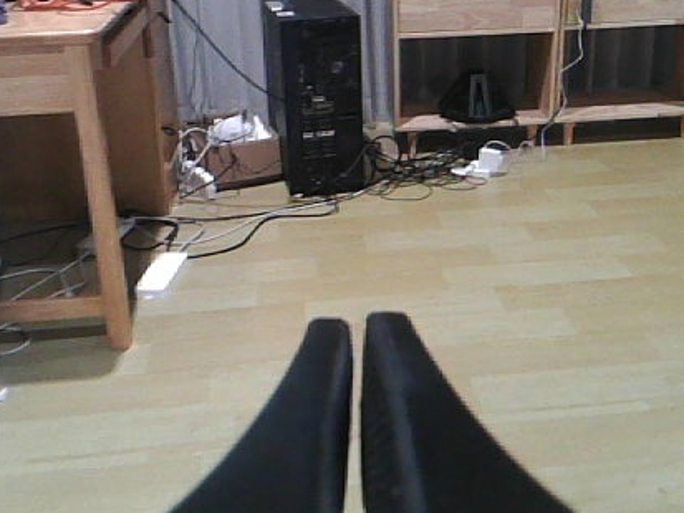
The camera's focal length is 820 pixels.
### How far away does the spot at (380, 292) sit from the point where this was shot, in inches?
81.9 in.

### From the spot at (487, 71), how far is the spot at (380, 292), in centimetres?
123.5 cm.

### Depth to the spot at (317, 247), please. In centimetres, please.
232.5 cm.

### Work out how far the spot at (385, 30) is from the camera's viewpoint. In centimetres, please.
310.2 cm.

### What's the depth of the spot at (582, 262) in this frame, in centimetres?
218.9 cm.

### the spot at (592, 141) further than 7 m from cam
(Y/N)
N.

